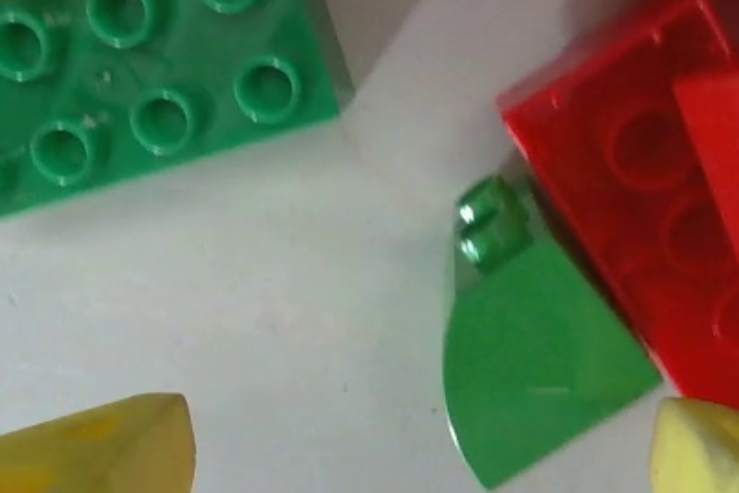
### Does dragging the green brick at pixel column 164, row 55 rightward take it away from the middle of the image?
No.

### Should a planner that only sees the left half of the picture be able to grasp the green brick at pixel column 164, row 55?
Yes.

